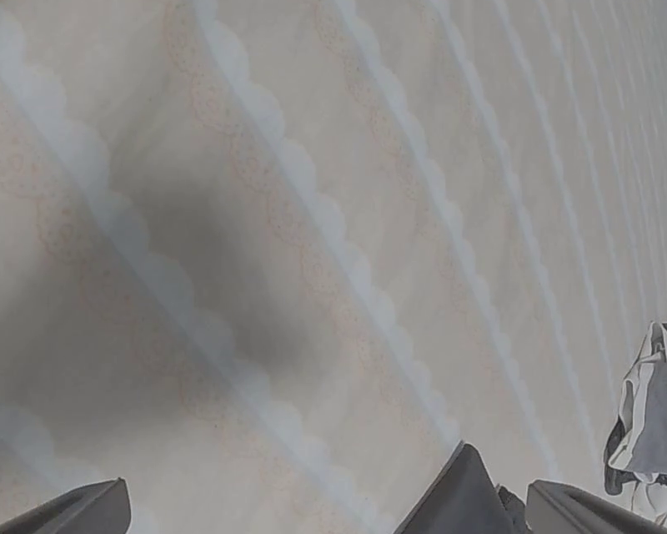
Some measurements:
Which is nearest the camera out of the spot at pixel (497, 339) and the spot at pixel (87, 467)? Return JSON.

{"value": "spot at pixel (87, 467)"}

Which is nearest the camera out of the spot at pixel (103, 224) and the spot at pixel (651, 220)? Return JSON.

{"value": "spot at pixel (103, 224)"}

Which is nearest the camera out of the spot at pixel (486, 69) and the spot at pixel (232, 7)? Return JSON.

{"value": "spot at pixel (232, 7)"}

